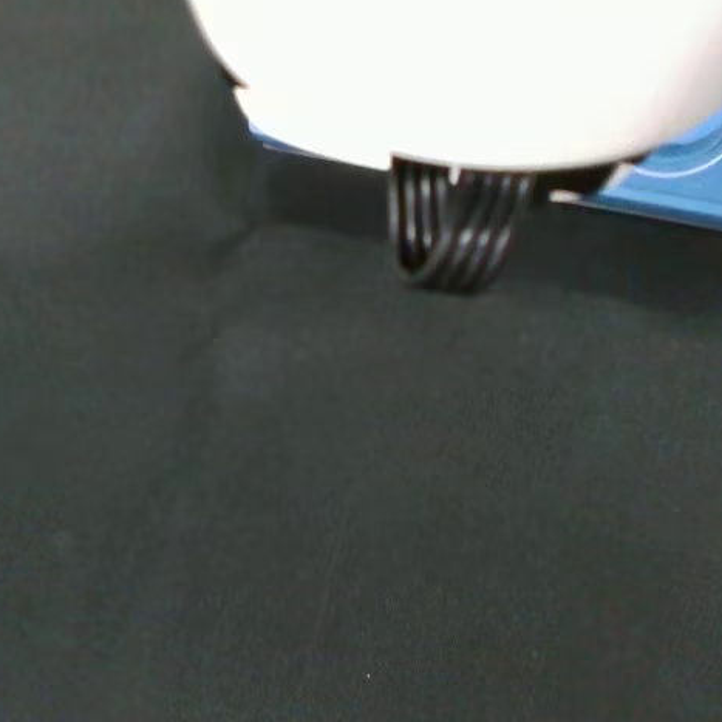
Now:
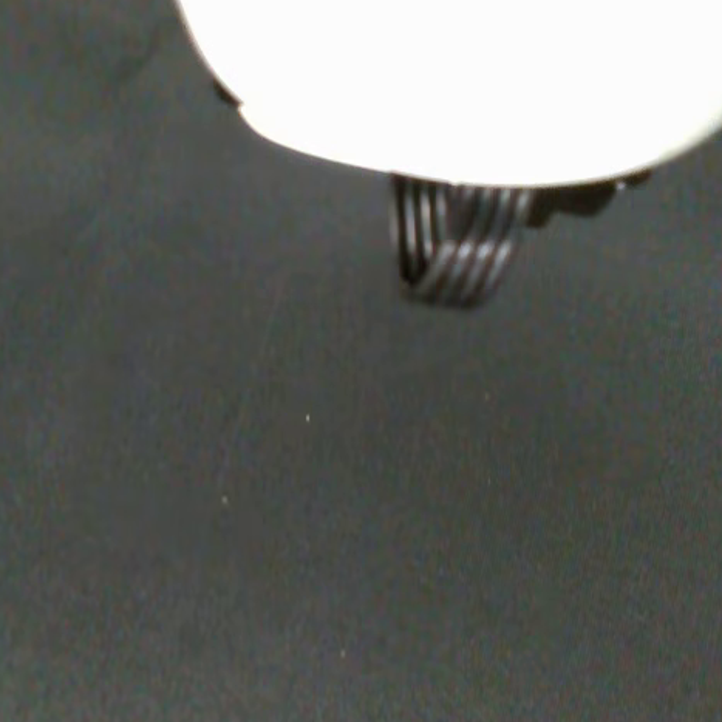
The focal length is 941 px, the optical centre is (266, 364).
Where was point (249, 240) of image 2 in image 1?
[319, 508]
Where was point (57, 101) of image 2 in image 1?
[145, 381]
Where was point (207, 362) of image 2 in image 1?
[285, 626]
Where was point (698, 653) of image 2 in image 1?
out of view
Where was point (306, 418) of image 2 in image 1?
[380, 682]
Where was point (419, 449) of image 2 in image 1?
[489, 714]
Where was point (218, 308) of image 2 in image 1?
[293, 573]
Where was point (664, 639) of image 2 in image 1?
out of view
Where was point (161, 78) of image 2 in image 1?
[235, 360]
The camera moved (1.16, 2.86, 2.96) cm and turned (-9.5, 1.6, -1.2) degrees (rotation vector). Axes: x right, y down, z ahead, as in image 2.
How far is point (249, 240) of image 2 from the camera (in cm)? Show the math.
Match in image 1: (319, 508)
Lens distortion: small
Corrected for the turn = (319, 508) rotated by (9.5, -1.6, 1.2) degrees = (291, 352)
Parallax in y = 352 - 240 = 112 px
Pixels from centre = 352 - 364 = -12 px
Depth = (focal length · move down - pixels from centre · move ahead) / parallax = (941 · 2.86 - (-12) · 2.96) / 112 = (2691.26 - (-35.52)) / 112 = 2726.78 / 112 = 24.3 cm
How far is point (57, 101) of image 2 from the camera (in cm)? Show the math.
Match in image 1: (145, 381)
Lens distortion: small
Corrected for the turn = (145, 381) rotated by (9.5, -1.6, 1.2) degrees = (118, 221)
Parallax in y = 221 - 101 = 120 px
Pixels from centre = 221 - 364 = -143 px
Depth = (focal length · move down - pixels from centre · move ahead) / parallax = (941 · 2.86 - (-143) · 2.96) / 120 = (2691.26 - (-423.28)) / 120 = 3114.54 / 120 = 26.0 cm
